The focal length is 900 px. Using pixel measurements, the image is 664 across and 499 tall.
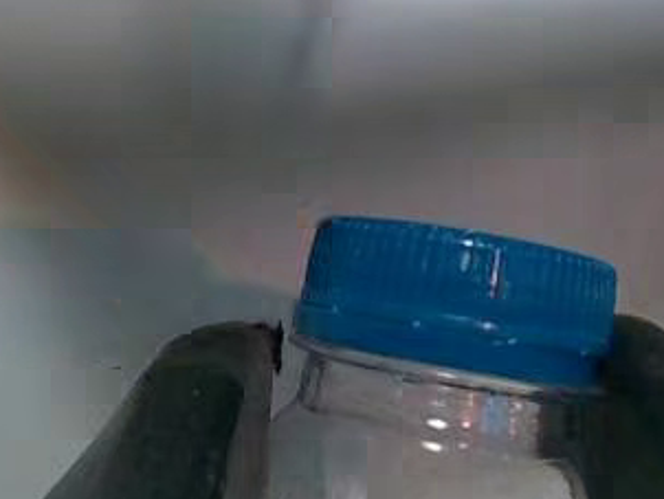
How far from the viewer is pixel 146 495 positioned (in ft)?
0.212

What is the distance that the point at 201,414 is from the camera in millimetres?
76

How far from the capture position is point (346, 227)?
90 millimetres

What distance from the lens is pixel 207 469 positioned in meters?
0.070

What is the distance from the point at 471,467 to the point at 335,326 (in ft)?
0.062

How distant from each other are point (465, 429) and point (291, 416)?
0.060ft

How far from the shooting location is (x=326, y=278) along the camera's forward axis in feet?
0.295

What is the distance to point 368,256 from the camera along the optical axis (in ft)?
0.284

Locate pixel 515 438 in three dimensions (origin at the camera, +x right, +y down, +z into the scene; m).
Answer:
(0.018, 0.018, 0.087)

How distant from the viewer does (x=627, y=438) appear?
82mm

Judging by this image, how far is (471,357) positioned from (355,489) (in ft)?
0.057

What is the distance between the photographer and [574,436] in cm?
8.9

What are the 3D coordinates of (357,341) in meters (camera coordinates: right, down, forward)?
(0.002, 0.009, 0.086)

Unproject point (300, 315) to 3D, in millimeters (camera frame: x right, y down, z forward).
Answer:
(-3, 7, 93)

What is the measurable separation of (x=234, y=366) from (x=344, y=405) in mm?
12

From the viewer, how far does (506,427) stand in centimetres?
8.7
